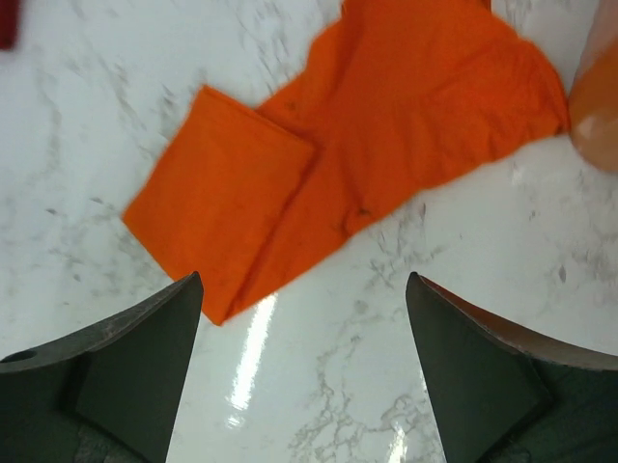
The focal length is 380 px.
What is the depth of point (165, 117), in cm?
42.0
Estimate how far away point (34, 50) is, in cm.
47.1
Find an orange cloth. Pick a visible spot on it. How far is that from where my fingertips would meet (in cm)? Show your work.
Where the fingertips would meet: at (302, 285), depth ≈ 14.9 cm
Orange cloth: at (415, 92), depth ≈ 35.1 cm
Ahead = object depth − fingertip depth = 35.1 − 14.9 = 20.2 cm
Right of the fingertips ≈ 10.3 cm
Down from the fingertips ≈ -15.2 cm
Total distance = √(ahead² + right² + down²) = √(20.2² + 10.3² + (-15.2)²) = 27.3 cm
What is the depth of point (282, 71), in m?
0.393
